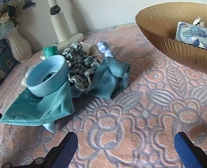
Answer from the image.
Question: Distance of the amber ribbed bowl at (197,53) from camera < 190 mm? True or false?
Answer: True.

Question: depth of the spot at pixel (185,54)
A rough figure will do.
Answer: Along the camera's viewing axis, the spot at pixel (185,54) is 117 mm out.

Question: Estimate depth: the checked scrunchie at (81,66). A rough figure will do.
Answer: The camera is separated from the checked scrunchie at (81,66) by 181 mm.

Question: Could you estimate how far the folded teal fabric at (111,79) is from the camera? A rough figure will do.
Answer: The distance from the camera to the folded teal fabric at (111,79) comes out to 172 mm.

Question: Determine whether the teal cloth at (39,110) is positioned at a distance of less than 93 mm from the camera. True or false?
Answer: False.

Question: camera to the pink-and-lilac patterned cloth at (145,108) distance pls
A rough figure will do.
Answer: The distance from the camera to the pink-and-lilac patterned cloth at (145,108) comes out to 152 mm.

